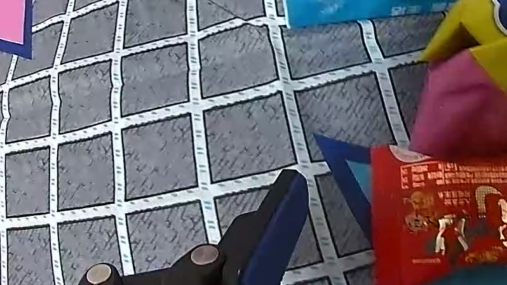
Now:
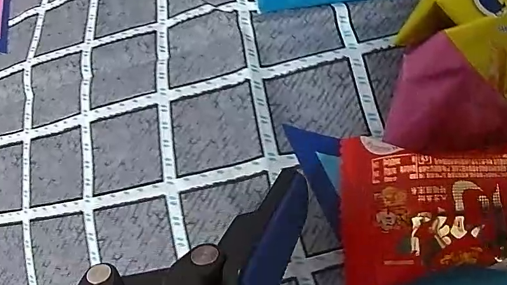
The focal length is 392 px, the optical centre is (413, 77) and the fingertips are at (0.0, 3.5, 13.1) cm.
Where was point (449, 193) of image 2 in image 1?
[473, 197]
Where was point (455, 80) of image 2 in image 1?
[476, 94]
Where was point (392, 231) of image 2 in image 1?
[420, 233]
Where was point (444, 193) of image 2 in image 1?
[468, 197]
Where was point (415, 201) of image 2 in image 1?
[441, 205]
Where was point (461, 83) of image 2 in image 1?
[482, 97]
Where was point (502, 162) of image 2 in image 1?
out of view
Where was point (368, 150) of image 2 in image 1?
[397, 158]
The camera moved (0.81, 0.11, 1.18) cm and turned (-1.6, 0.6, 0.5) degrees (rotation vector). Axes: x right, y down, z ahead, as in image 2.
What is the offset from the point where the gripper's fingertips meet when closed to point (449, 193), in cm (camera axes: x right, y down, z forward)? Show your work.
Same point in image 1: (473, 197)
Lens distortion: too large to triangulate
Estimated depth ≈ 12.0 cm
Right of the camera = (x − centre x) × depth ÷ focal length = (449 − 413) × 12.0 ÷ 392 = 1.1 cm
Down from the camera = (y − centre y) × depth ÷ focal length = (193 − 77) × 12.0 ÷ 392 = 3.6 cm
From the fingertips = (right, down, depth) − fingertips = (1.1, 3.6, 12.0) − (0.0, 3.5, 13.1) = (1.1, 0.1, -1.1) cm
Would the fingertips close on that exact spot? yes
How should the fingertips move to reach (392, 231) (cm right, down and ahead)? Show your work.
Same point in image 1: (420, 233)
Lens distortion: small
With the camera's turn undone = (420, 233) rotated by (1.6, -0.6, -0.5) degrees = (417, 220)
Shift in x = 417 − 392 = 25 px
Pixels from centre = 417 − 413 = 4 px
Depth = (focal length × move right − pixels from centre × move ahead) ÷ shift = (392 × 0.81 − 4 × 1.18) ÷ 25 = (317.52 − 4.72) ÷ 25 = 312.8 ÷ 25 = 12.5 cm
Right of the camera ≈ -0.7 cm
Down from the camera ≈ 5.2 cm
From the fingertips = (right, down, depth) − fingertips = (-0.7, 5.2, 12.5) − (0.0, 3.5, 13.1) = (-0.7, 1.7, -0.6) cm
Would the fingertips close on that exact spot? maybe
